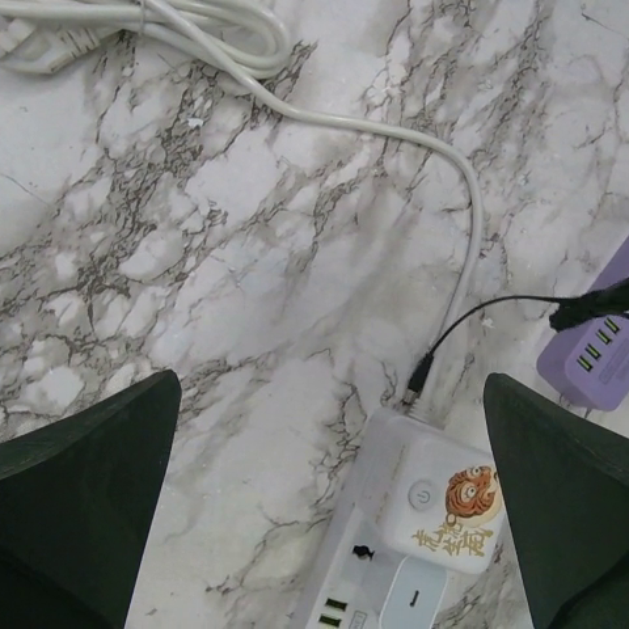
Determine how far the end effector tips are from the plug at pixel x=25, y=46.
26.2 cm
lateral delta fingertips to the purple plastic power strip at pixel x=592, y=363
15.8 cm to the right
Along the approach axis only, how far from the fingertips to the purple plastic power strip at pixel x=592, y=363?
10.6 cm
